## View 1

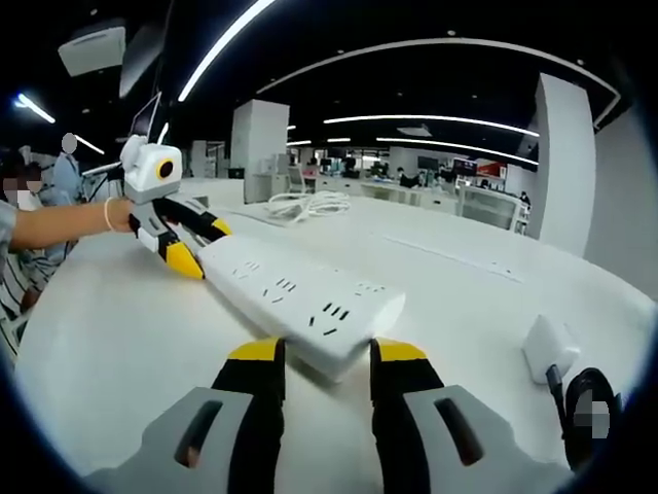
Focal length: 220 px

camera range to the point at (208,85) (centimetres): 303
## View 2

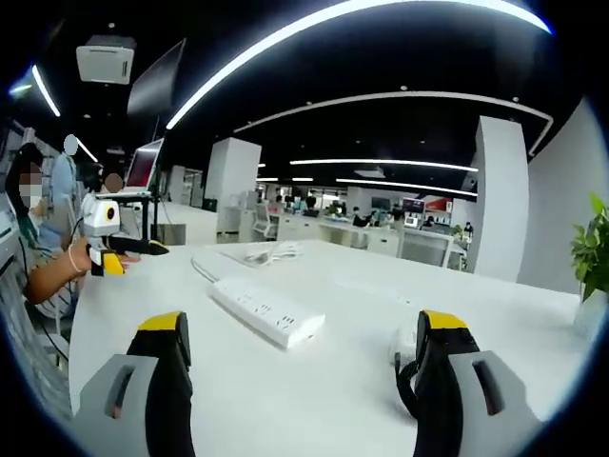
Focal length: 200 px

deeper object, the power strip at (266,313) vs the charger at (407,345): power strip
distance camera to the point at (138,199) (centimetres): 65
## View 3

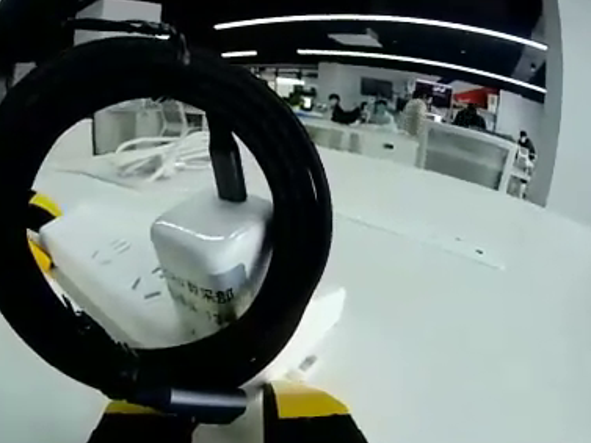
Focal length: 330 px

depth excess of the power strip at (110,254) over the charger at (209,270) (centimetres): 9
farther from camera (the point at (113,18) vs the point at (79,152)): point at (113,18)
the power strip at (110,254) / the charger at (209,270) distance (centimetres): 12
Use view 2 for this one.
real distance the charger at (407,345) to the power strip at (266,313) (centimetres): 21
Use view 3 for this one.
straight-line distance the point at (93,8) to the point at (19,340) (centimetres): 525
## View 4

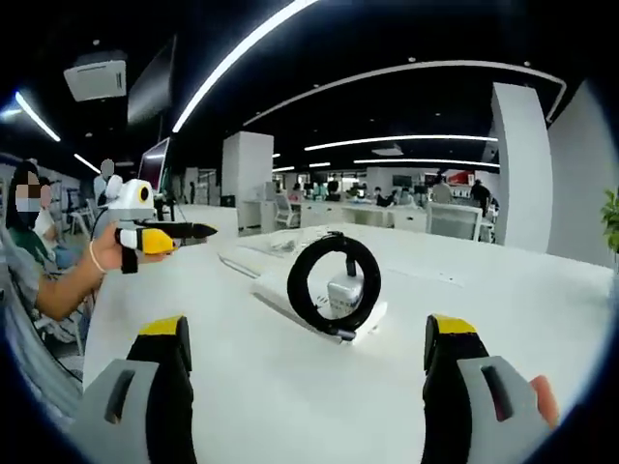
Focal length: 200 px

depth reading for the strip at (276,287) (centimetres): 31
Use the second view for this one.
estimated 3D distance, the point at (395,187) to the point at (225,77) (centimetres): 465
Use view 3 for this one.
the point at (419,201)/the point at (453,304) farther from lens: point at (419,201)
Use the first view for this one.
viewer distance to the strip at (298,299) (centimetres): 15
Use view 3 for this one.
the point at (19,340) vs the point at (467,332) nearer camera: point at (19,340)
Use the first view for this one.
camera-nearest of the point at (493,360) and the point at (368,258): point at (493,360)
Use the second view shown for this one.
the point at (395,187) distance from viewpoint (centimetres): 492
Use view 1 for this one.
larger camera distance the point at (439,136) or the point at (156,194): point at (439,136)
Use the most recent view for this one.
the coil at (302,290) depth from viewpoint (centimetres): 17
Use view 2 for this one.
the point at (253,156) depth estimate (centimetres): 477
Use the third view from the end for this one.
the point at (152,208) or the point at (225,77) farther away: point at (225,77)
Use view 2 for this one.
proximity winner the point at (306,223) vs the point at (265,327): point at (265,327)
